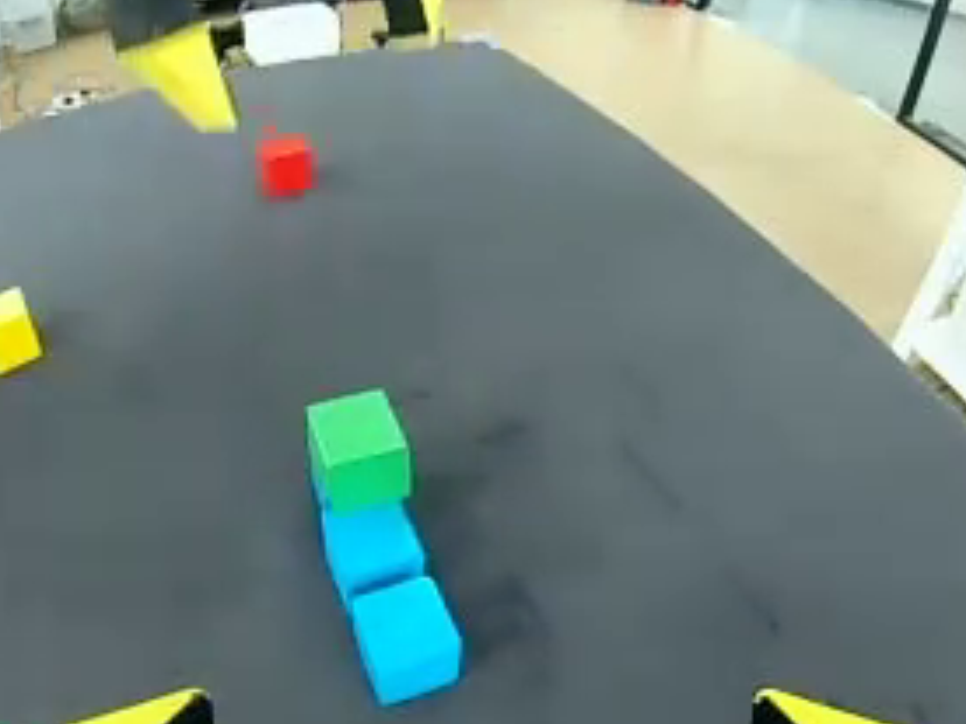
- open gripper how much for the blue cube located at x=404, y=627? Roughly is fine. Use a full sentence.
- The span of the blue cube located at x=404, y=627 from edge to edge is 32 millimeters.
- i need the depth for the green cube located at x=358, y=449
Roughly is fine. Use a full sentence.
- Relative to the camera, the green cube located at x=358, y=449 sits at a depth of 252 millimeters.
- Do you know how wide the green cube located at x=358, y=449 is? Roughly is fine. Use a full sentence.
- The green cube located at x=358, y=449 is roughly 33 millimeters across.
